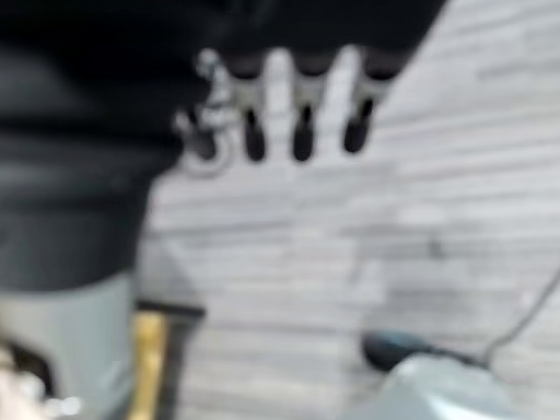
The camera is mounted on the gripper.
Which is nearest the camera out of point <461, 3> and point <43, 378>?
point <43, 378>
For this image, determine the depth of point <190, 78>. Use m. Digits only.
0.078
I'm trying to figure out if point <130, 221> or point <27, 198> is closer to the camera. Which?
point <27, 198>
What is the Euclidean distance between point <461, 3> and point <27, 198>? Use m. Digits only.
0.697
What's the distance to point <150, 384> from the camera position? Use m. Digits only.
0.472
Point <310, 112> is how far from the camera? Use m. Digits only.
0.150
